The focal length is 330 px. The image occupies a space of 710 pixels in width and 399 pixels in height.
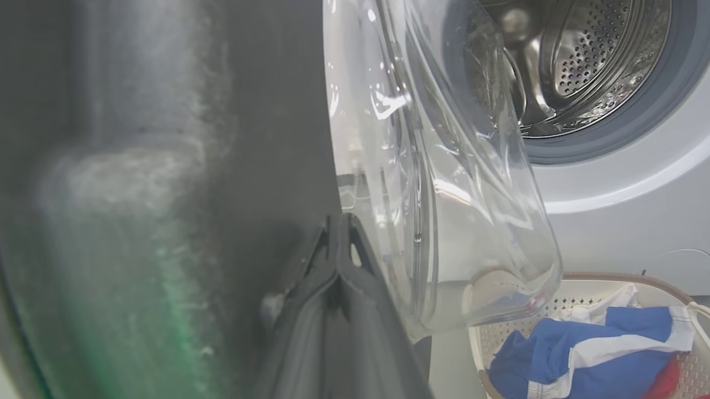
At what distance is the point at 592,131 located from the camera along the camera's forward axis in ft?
1.581

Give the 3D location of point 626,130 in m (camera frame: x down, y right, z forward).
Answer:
(-0.099, 0.386, 0.456)

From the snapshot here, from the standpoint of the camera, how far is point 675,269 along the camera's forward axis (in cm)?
53.4

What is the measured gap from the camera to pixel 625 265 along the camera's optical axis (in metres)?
0.552

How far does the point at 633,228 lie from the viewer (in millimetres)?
509

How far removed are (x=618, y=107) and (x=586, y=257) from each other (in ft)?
0.829

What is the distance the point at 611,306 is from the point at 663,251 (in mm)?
141

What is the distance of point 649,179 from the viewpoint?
0.478 meters

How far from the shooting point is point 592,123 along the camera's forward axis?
0.487 meters

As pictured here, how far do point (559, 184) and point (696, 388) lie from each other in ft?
1.047

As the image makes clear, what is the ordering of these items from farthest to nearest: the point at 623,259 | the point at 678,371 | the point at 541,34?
the point at 541,34 → the point at 623,259 → the point at 678,371

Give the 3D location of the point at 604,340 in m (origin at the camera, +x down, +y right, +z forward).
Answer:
(0.195, 0.342, 0.438)

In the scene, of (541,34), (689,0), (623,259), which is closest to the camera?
(689,0)

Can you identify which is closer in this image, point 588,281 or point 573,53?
point 588,281

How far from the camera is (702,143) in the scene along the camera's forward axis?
0.437 meters

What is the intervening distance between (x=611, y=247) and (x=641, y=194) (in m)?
0.105

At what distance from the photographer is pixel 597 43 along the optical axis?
0.730 meters

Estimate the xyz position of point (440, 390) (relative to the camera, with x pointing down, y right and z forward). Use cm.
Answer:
(32.6, 14.4, 55.1)

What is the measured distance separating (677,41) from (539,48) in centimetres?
37.9

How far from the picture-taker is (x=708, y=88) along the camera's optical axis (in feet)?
1.331

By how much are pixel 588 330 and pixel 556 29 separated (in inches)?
25.24

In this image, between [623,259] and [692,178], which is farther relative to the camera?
[623,259]

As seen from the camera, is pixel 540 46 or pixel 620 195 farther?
pixel 540 46
